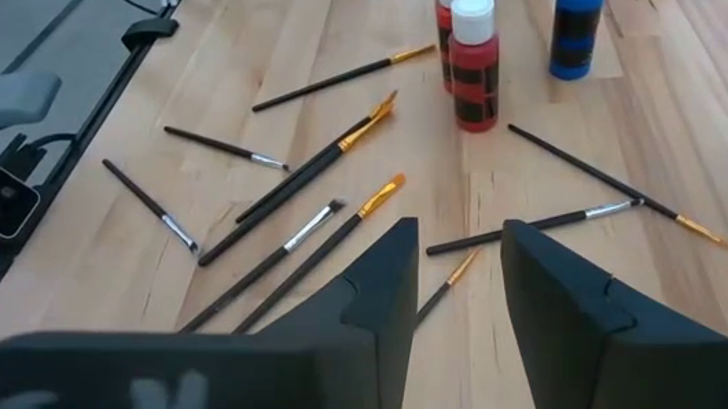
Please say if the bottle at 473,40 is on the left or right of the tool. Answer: The bottle at 473,40? right.
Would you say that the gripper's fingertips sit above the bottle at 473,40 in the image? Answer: No.
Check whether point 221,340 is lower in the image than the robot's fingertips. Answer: Yes.
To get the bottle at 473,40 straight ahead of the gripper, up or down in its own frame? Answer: Go up.
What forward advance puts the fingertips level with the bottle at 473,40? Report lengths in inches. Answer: That'd be 7.9 in.
